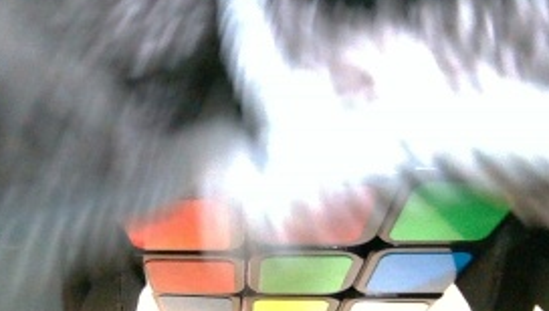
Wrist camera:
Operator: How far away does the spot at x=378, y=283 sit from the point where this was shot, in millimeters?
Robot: 94 mm
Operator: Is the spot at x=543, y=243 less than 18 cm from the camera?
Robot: yes
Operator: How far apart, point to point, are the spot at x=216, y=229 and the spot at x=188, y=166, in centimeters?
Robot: 1.7 cm
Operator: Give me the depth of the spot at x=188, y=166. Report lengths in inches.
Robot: 2.5 in
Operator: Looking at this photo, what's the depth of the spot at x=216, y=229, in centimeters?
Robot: 7.6 cm
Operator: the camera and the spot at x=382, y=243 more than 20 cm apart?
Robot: no
